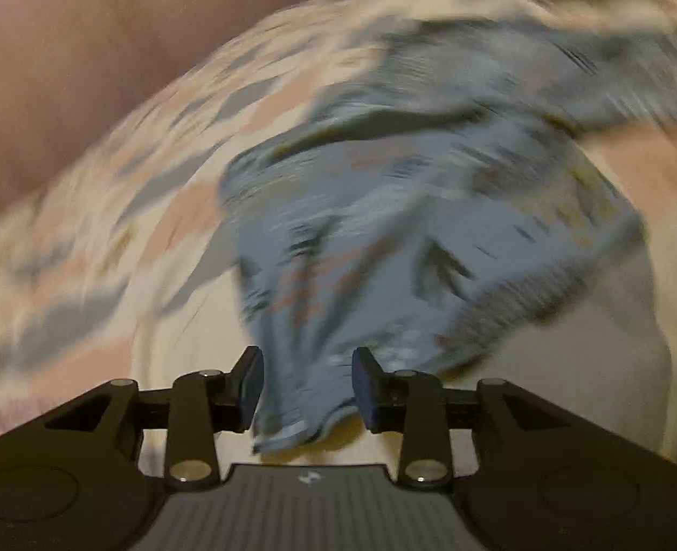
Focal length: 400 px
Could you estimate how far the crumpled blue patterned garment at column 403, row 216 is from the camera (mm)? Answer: 273 mm
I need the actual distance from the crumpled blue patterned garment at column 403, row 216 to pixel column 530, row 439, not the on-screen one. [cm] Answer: 21.9 cm
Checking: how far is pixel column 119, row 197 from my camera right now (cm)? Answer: 58.7 cm
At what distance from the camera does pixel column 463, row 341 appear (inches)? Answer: 7.6 in
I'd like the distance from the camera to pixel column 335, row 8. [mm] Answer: 1109 mm
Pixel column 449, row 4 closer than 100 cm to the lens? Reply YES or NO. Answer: YES
